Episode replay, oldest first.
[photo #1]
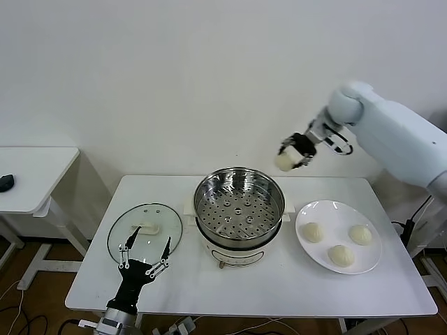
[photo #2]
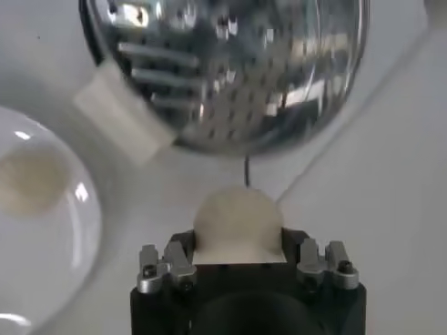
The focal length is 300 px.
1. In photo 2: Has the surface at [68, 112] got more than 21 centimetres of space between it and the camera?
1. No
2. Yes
2.
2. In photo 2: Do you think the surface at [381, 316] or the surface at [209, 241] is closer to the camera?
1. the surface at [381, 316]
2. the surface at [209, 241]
2.
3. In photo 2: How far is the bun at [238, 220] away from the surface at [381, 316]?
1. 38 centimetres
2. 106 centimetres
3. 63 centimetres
3.
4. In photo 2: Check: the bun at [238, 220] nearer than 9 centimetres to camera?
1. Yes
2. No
2.
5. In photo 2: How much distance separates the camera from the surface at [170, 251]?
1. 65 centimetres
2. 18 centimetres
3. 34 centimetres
2.
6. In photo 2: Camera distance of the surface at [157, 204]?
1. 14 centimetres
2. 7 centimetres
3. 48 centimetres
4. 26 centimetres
3.
